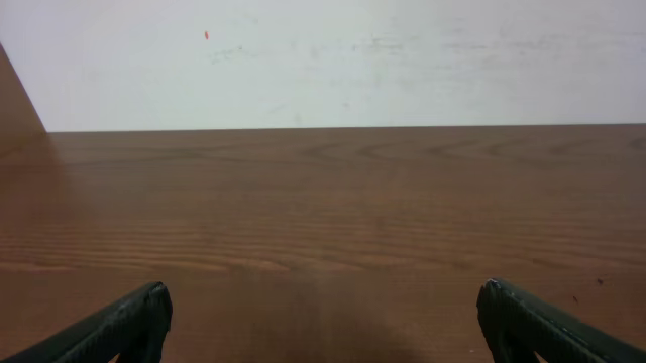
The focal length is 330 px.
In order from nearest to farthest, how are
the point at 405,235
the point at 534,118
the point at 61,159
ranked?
the point at 405,235
the point at 61,159
the point at 534,118

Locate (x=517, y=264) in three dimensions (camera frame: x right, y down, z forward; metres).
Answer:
(0.188, 0.081, 0.318)

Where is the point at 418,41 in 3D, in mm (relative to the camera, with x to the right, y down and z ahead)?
(150, -226, 524)

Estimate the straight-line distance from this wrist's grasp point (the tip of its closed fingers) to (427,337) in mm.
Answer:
203

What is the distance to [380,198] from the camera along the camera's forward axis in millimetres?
419

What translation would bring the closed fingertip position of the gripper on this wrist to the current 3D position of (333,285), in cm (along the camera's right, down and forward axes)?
(0.9, 6.2, 20.8)

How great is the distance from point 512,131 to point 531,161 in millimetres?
110

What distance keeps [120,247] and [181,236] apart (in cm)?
6.3

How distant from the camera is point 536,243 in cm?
34.3

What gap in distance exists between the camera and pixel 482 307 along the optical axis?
3.70 inches

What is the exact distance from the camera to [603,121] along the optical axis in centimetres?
58.8

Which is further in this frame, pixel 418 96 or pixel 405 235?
pixel 418 96

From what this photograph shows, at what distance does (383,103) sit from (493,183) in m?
0.233

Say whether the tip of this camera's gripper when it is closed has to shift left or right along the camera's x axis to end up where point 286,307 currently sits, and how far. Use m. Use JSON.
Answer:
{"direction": "left", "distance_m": 0.033}

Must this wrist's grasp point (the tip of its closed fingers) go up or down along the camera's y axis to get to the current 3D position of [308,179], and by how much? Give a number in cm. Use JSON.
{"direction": "up", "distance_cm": 3.7}

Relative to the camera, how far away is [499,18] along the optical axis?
50.4cm

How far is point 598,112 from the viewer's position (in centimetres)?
57.8

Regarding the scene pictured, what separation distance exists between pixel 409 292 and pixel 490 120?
16.80 inches

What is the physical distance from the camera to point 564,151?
1.679ft

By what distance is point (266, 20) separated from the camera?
0.515m

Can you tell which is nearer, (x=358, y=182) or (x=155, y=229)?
(x=155, y=229)

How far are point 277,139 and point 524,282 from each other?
0.419m

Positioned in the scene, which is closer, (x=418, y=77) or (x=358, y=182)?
(x=358, y=182)

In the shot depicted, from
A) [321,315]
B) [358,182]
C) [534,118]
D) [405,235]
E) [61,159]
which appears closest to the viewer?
[321,315]

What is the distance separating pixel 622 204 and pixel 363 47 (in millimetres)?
411

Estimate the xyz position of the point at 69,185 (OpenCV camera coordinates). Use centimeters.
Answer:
(-36.6, 0.4, 46.3)

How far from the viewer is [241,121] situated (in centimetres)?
60.5
